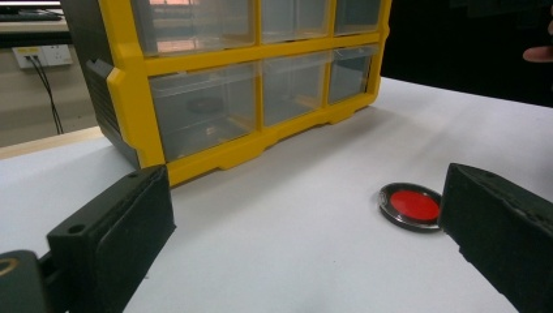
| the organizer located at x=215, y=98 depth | 0.281 m. |
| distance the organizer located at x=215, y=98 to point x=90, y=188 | 0.149 m. |
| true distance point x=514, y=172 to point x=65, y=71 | 1.736 m. |
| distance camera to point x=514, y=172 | 0.305 m. |
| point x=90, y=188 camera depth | 0.271 m. |
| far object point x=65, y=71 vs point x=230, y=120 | Point x=65, y=71. |
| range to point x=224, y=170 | 0.305 m. |
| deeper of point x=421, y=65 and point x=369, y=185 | Point x=421, y=65. |
